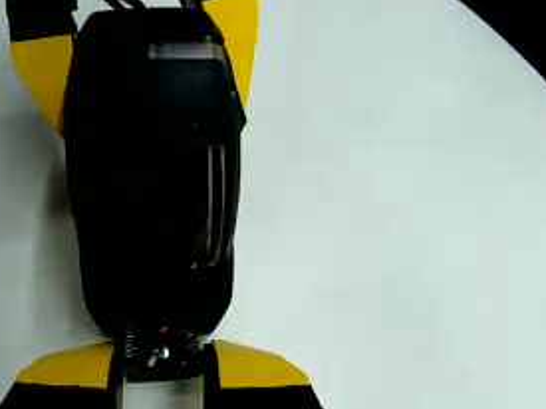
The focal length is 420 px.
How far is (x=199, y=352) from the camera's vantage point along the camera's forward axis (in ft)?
0.413

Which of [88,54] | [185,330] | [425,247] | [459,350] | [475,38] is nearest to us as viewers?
[88,54]

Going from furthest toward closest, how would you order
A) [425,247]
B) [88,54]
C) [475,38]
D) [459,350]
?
[475,38], [425,247], [459,350], [88,54]

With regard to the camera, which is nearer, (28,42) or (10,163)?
(28,42)

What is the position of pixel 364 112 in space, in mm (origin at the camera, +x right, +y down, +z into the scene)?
(55, -52, 241)

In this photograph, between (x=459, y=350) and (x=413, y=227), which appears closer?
(x=459, y=350)

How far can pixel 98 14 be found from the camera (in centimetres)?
10.8

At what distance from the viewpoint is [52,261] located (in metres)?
0.148

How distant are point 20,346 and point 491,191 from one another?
0.240 m

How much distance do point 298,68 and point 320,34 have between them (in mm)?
56

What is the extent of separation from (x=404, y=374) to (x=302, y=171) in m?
0.105

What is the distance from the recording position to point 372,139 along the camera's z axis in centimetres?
22.8

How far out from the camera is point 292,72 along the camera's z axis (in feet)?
0.834

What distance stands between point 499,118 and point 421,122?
0.255 feet

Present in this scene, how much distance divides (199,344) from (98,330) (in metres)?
0.039

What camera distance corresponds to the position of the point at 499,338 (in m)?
0.165

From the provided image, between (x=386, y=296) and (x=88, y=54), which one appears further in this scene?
(x=386, y=296)

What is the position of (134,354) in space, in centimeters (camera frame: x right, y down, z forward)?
(-4.0, 4.7, 11.8)

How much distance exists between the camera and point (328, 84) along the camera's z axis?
9.97 inches

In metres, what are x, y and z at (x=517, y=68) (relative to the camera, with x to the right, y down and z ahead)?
(0.237, -0.110, 0.333)

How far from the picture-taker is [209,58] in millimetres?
97

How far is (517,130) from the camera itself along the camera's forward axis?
0.266m
